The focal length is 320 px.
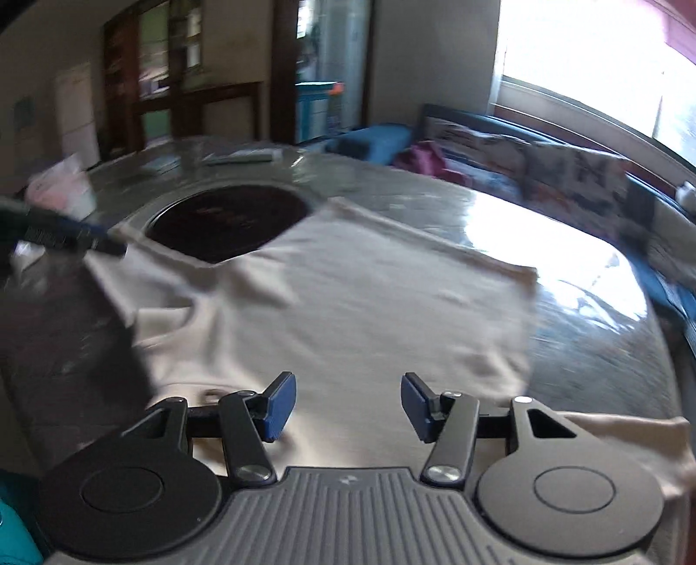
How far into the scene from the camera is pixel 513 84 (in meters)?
1.806

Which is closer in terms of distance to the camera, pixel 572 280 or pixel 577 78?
pixel 572 280

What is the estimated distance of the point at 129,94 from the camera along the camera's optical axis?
2.984 metres

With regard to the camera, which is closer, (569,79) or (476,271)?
(476,271)

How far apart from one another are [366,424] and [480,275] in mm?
212

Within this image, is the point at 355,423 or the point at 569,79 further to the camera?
the point at 569,79

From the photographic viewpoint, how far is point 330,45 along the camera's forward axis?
10.950 ft

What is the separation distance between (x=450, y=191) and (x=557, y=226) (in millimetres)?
208

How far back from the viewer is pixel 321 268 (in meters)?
0.305

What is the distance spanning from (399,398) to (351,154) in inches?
50.71

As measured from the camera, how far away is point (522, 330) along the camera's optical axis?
0.848 feet

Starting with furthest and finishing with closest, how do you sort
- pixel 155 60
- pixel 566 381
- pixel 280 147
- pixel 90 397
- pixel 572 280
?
pixel 155 60
pixel 280 147
pixel 572 280
pixel 566 381
pixel 90 397

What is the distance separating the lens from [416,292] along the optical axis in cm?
28.8

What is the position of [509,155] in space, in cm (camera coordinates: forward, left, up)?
(147.8, -88.8, 80.0)

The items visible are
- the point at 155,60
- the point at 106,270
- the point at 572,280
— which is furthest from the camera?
the point at 155,60

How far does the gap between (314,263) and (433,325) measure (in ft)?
0.419

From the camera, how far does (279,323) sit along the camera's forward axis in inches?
9.74

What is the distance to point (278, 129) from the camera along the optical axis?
2.431 metres

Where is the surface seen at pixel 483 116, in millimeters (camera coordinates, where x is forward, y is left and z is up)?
(1569, -810, 1102)

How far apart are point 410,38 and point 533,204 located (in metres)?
1.280

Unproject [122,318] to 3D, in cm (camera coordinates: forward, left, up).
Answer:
(24.8, 20.7, -1.5)

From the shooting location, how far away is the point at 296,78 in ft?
7.302

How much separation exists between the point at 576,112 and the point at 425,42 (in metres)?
1.268
